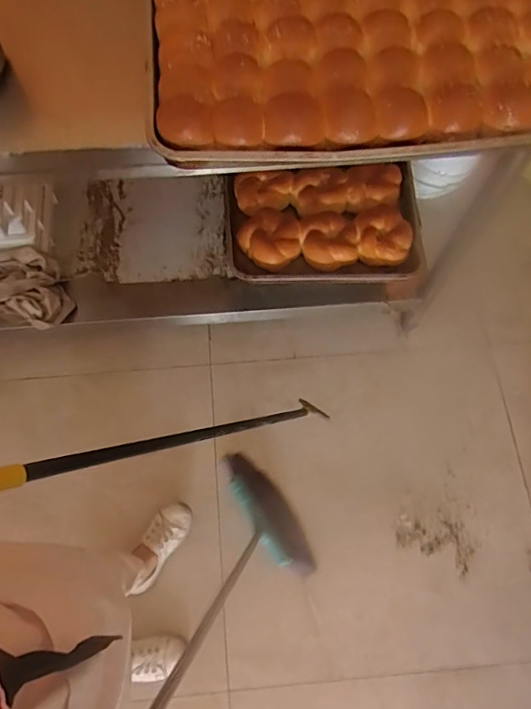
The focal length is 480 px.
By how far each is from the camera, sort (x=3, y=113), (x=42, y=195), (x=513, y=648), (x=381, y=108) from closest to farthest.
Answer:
1. (x=381, y=108)
2. (x=3, y=113)
3. (x=513, y=648)
4. (x=42, y=195)

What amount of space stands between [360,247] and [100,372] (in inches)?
31.79

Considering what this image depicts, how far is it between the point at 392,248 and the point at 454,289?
1.632ft

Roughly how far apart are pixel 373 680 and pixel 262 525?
427 mm

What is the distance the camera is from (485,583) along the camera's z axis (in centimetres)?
110.2

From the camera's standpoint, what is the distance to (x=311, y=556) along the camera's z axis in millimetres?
1127

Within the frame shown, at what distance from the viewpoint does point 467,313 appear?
4.521ft

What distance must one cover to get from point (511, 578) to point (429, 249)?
91.1 cm

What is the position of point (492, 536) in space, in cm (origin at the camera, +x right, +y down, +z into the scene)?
(55.4, 45.0, 115.0)

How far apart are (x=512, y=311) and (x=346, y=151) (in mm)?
1039

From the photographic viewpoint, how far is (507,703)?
99.8cm

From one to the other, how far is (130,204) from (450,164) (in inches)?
36.06

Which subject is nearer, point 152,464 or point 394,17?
point 394,17

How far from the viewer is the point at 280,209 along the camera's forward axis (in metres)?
1.066

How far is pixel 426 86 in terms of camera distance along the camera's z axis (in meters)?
0.582

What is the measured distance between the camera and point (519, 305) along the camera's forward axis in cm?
138.3

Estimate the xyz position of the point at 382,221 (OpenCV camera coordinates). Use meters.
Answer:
(0.236, -0.264, 0.993)

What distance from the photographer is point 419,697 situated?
40.31 inches

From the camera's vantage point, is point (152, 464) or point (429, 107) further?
point (152, 464)

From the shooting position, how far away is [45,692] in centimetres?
36.8

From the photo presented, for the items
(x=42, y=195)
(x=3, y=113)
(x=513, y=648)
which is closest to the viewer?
(x=3, y=113)

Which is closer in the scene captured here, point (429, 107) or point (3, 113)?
point (429, 107)

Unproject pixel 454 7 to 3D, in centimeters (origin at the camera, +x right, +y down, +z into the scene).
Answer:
(22.7, -41.5, 60.9)
